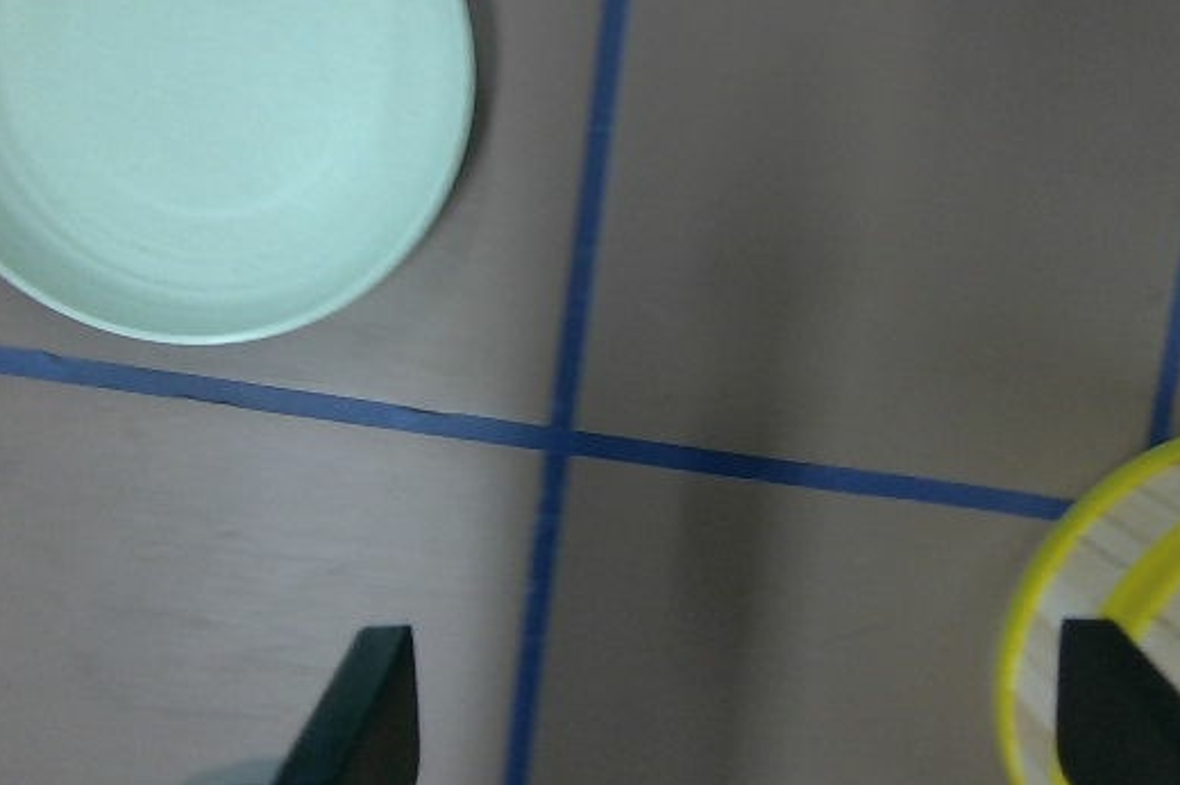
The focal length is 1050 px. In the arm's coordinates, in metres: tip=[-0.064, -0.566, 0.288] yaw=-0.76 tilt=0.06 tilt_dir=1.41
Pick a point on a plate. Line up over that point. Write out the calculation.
Plate: at (196, 80)
Spot straight below the gripper: (707, 365)
Error right in the picture ≈ -0.206 m
Error up in the picture ≈ 0.122 m
Picture right, in the arm's axes = (cos(yaw), sin(yaw)) = (cos(-0.76), sin(-0.76)) = (0.725, -0.689)
Picture up, in the arm's axes = (-sin(yaw), cos(yaw)) = (0.689, 0.725)
Move = error right × picture right + error up × picture up = -0.206 × (0.725, -0.689) + 0.122 × (0.689, 0.725) = (-0.065, 0.230) m
New position = tip + move = (-0.064, -0.566) + (-0.065, 0.230) = (-0.129, -0.336) m
Distance to move = √((-0.065)² + 0.230²) = 0.239 m
Lined up already (within 0.02 m)? 0.239 ≥ 0.02, so no
